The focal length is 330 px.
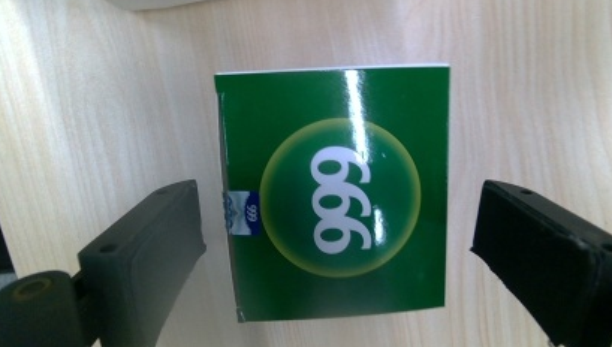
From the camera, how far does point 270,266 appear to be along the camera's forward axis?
0.11 meters

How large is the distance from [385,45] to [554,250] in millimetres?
131

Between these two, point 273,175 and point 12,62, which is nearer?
point 273,175

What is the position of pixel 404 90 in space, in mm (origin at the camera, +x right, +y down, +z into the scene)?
(31, -26, 101)

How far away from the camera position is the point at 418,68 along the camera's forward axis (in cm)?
10.1

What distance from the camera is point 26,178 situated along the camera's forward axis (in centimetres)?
17.7

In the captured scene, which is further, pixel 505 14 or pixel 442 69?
pixel 505 14

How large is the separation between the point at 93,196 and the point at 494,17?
237 millimetres

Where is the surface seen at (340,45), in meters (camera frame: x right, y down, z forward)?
(0.018, -0.067, 0.169)

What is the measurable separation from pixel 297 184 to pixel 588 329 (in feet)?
0.25

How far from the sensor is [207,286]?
0.19m

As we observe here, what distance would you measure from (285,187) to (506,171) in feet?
0.47

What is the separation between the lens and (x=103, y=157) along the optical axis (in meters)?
0.18

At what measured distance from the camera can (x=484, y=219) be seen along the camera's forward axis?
94mm

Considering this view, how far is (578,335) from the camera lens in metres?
0.07

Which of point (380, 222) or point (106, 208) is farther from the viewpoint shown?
point (106, 208)

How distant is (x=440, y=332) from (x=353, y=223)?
0.14 m

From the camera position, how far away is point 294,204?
0.11 meters

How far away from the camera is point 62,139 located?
17.4 centimetres

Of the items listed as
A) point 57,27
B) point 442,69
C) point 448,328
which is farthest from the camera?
point 448,328

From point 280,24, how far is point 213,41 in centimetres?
3.6

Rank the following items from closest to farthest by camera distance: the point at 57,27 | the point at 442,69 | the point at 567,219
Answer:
the point at 567,219, the point at 442,69, the point at 57,27

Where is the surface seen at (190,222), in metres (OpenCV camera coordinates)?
(-0.032, 0.013, 0.090)
